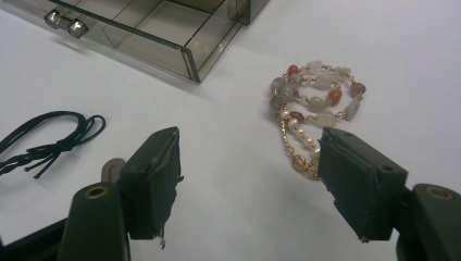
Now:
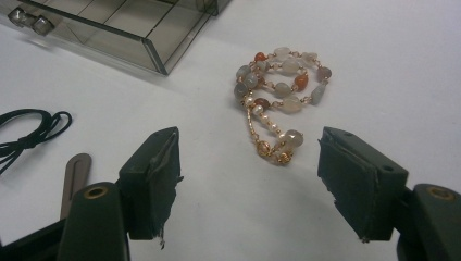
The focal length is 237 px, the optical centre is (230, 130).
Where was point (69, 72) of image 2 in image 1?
[101, 75]
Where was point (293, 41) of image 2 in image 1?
[325, 55]
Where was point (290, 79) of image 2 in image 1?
[324, 94]
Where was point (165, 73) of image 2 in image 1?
[198, 81]
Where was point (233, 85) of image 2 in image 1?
[267, 97]
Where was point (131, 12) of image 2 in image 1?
[161, 17]
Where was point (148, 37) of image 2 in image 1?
[187, 46]
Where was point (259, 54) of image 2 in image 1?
[293, 67]
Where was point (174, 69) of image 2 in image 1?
[206, 77]
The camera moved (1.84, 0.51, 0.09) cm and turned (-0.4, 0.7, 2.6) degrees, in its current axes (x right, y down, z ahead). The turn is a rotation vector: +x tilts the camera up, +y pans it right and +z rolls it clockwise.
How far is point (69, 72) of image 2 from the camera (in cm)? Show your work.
Same point in image 1: (101, 75)
Lens distortion: small
With the camera's turn undone = (101, 75) rotated by (0.4, -0.7, -2.6) degrees = (95, 79)
Shift in x = 95 - 69 = 26 px
Pixels from centre = 95 - 230 = -135 px
Depth = (focal length * move right - pixels from centre * move ahead) / shift = (237 * 1.84 - (-135) * 0.09) / 26 = (436.08 - (-12.15)) / 26 = 448.23 / 26 = 17.2 cm
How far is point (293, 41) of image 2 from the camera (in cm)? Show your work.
Same point in image 1: (325, 55)
Lens distortion: small
With the camera's turn undone = (325, 55) rotated by (0.4, -0.7, -2.6) degrees = (318, 49)
Shift in x = 318 - 293 = 25 px
Pixels from centre = 318 - 230 = 88 px
Depth = (focal length * move right - pixels from centre * move ahead) / shift = (237 * 1.84 - 88 * 0.09) / 25 = (436.08 - 7.92) / 25 = 428.16 / 25 = 17.1 cm
